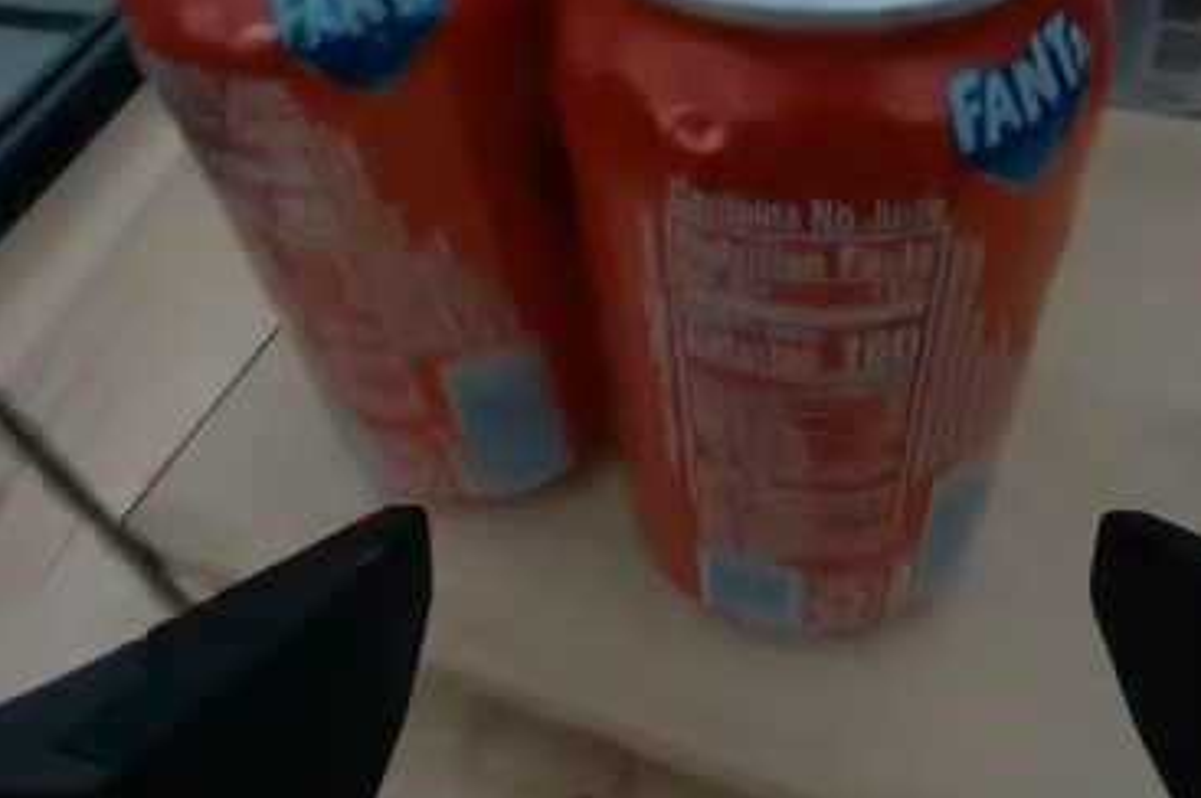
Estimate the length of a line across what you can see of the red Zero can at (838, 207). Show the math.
Real size ≈ 5.7 cm
Edge pixels: (584, 207), (1071, 207)
Size in pixels = 1071 - 584 = 487 px
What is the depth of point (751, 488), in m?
0.15
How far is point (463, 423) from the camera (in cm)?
18.5
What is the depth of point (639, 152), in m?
0.11
